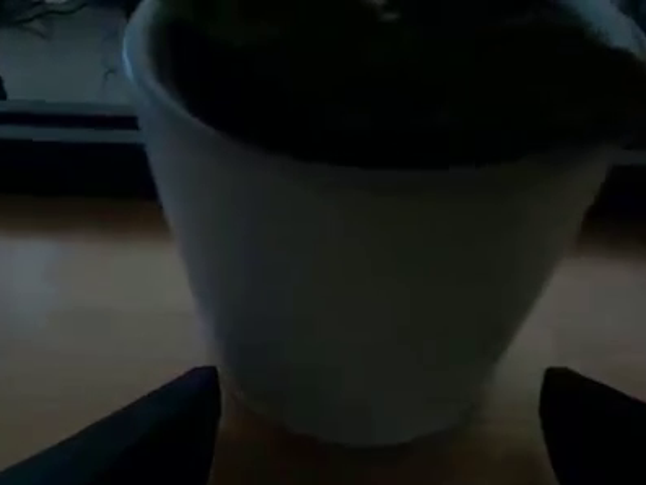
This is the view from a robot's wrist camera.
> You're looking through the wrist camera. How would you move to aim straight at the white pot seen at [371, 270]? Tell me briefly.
4mm left and 33mm up in the gripper frame.
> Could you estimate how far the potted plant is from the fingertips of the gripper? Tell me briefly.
About 53mm straight-line.
